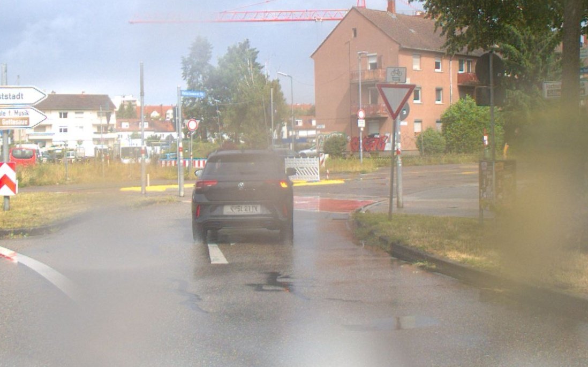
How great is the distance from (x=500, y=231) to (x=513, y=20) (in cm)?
359

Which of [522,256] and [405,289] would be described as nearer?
[405,289]

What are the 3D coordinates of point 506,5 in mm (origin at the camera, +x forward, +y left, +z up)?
(15188, -3738, 2993)

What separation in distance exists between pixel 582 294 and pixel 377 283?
2.32 m

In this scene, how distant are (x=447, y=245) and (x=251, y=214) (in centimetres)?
323

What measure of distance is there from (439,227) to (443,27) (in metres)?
3.83

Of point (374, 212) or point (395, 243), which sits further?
point (374, 212)

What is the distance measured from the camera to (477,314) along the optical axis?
8348mm

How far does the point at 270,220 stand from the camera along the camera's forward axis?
1426 cm

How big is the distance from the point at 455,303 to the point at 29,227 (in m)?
10.3

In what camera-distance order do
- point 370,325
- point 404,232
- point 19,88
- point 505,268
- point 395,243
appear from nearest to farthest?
1. point 370,325
2. point 505,268
3. point 395,243
4. point 404,232
5. point 19,88

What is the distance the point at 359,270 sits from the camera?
11.1 meters

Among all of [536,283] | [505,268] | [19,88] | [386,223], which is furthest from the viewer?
[19,88]

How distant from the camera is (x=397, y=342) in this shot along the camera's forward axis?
1795 cm

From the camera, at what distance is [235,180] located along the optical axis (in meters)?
14.3

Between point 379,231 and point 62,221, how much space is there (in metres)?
6.81

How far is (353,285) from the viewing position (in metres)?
10.0

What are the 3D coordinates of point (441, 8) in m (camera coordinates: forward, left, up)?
(16.14, -2.75, 3.13)

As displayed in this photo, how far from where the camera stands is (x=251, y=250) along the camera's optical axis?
14162mm

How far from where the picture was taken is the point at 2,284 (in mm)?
10162

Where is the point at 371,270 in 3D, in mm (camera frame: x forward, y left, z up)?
(11081, -985, -1052)

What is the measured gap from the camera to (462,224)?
54.7 feet
